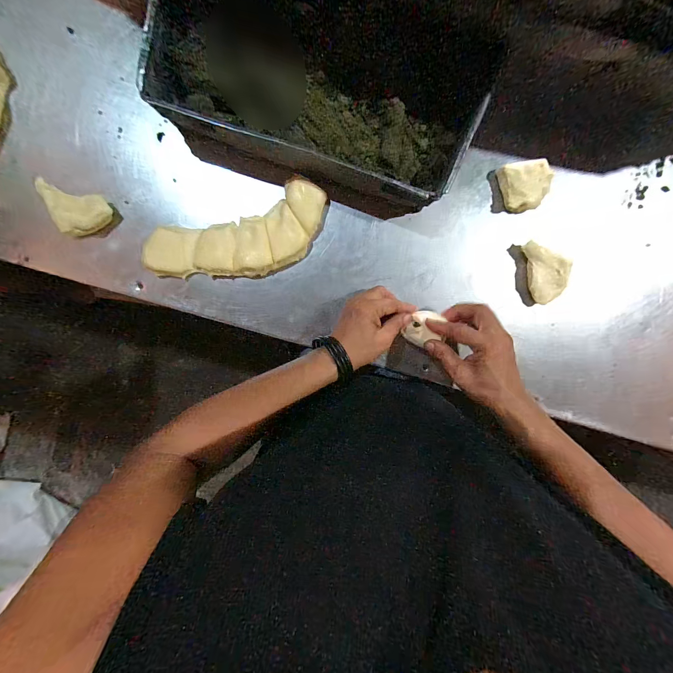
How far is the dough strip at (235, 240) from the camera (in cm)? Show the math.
Endpoints: (144, 266), (327, 200)
Physical span ≈ 25.1 cm
Apparent span = √((327 − 144)² + (266 − 200)²) = 195 px
Focal length ≈ 310 px
Depth = focal length × physical span / apparent span = 310 × 25.1 / 195 = 39.9 cm
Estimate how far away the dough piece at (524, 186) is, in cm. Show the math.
Endpoints: (499, 190), (553, 176)
Physical span ≈ 7.2 cm
Apparent span = √((553 − 499)² + (190 − 176)²) = 56 px
Depth = focal length × physical span / apparent span = 310 × 7.2 / 56 = 39.9 cm
